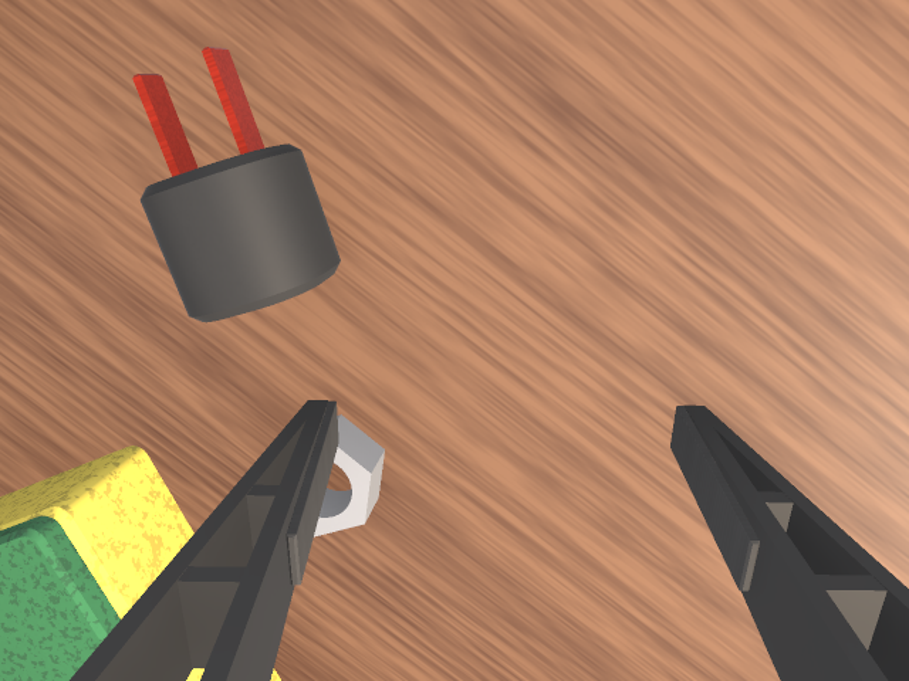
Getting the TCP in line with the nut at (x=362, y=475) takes 0.03 metres to the left and 0.01 metres down.
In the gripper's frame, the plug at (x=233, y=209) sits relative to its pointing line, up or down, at 0.04 metres up.
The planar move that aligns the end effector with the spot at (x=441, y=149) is 0.01 metres to the left and 0.05 metres up.
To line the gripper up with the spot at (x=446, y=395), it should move 0.01 metres to the left and 0.00 metres up.
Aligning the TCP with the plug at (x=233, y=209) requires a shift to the left.
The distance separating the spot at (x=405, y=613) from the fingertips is 0.05 metres.
